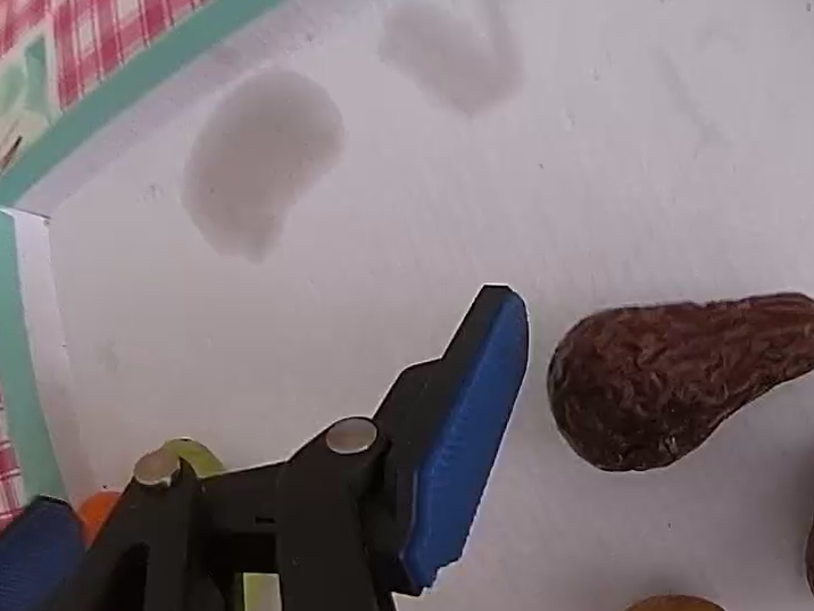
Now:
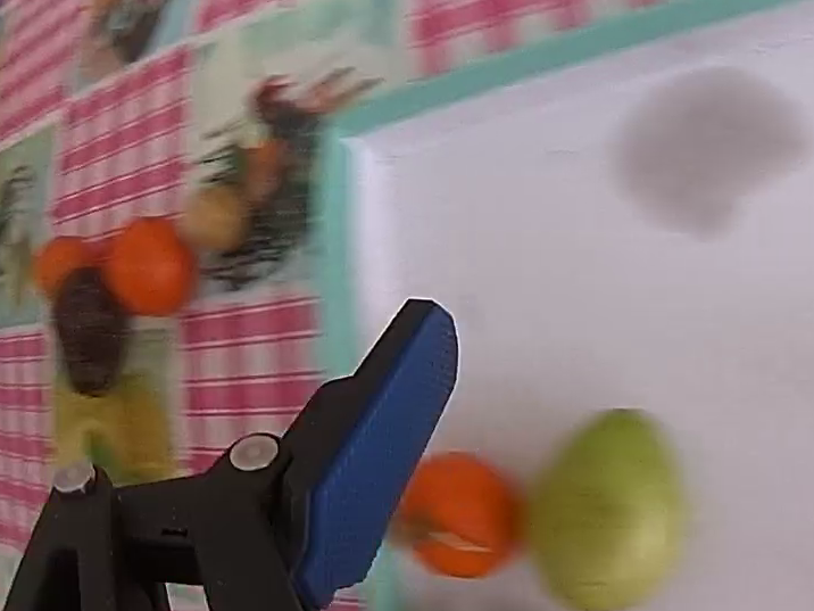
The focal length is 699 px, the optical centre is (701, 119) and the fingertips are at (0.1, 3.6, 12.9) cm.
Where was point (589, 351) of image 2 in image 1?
[187, 385]
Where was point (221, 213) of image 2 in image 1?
out of view
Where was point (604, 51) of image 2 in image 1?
[162, 78]
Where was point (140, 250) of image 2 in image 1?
out of view
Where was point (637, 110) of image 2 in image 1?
[207, 132]
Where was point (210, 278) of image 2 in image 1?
out of view
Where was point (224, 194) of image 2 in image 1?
out of view
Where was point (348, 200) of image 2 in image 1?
[12, 267]
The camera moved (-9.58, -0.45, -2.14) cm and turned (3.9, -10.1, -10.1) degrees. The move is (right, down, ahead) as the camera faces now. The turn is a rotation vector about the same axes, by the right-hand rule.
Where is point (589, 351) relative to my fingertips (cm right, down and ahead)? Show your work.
Same point in image 1: (187, 385)
Lens distortion: too large to triangulate
Depth by eye ~ 18.7 cm
Right of the camera ~ -3.1 cm
Down from the camera ~ 6.5 cm
From the fingertips = (right, down, depth) - fingertips = (-3.1, 6.5, 18.7) - (0.1, 3.6, 12.9) = (-3.2, 2.9, 5.8) cm
Is that point where the fingertips would close? no
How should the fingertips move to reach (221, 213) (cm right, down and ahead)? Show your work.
Same point in image 1: out of view, so can't triangulate
Depth by eye ~ 20.7 cm
Right of the camera ~ -17.3 cm
Down from the camera ~ 3.4 cm
From the fingertips = (right, down, depth) - fingertips = (-17.3, 3.4, 20.7) - (0.1, 3.6, 12.9) = (-17.4, -0.2, 7.8) cm
Is that point where the fingertips would close? no
